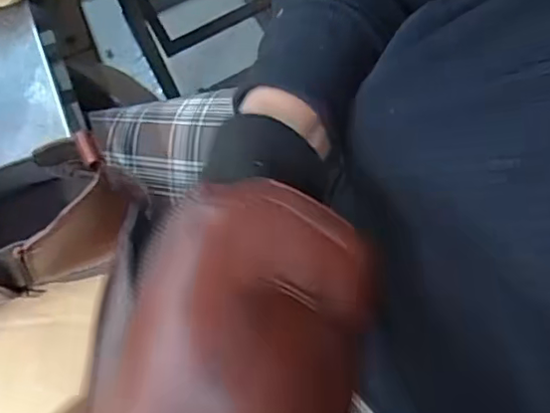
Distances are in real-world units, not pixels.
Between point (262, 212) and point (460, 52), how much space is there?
98 millimetres

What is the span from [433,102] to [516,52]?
4.2cm

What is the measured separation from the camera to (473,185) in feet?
0.75

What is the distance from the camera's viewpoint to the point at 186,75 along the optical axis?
1318 mm

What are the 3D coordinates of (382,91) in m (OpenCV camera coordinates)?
(0.049, -0.054, 0.271)

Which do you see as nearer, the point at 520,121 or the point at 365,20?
the point at 520,121

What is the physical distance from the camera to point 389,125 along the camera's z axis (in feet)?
0.87

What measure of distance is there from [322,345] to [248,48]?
46.32 inches

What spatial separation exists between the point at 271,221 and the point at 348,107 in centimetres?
9.7

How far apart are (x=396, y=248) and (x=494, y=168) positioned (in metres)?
0.07

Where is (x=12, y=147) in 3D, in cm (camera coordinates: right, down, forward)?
(-22.6, -5.1, 49.5)

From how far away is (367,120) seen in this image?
27.9 cm

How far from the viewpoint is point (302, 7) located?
0.31m

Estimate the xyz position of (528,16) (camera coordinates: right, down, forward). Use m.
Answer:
(0.085, -0.065, 0.200)

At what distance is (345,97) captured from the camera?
0.29 metres

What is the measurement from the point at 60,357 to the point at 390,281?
28.6 centimetres

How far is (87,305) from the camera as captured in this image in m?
0.47

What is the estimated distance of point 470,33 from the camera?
0.22 metres

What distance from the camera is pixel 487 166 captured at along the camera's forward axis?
0.727 feet
